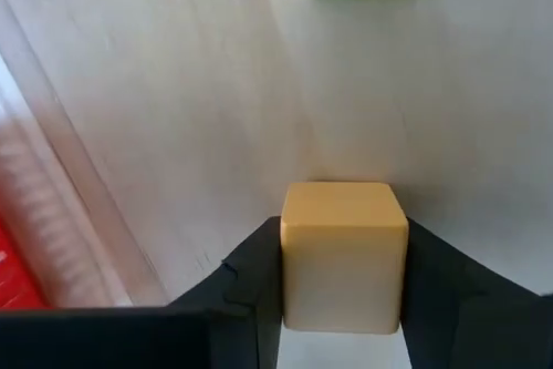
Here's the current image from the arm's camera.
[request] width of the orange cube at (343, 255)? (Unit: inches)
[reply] 1.1 inches
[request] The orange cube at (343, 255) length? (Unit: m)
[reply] 0.042 metres
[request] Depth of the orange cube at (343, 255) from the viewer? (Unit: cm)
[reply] 8.5 centimetres
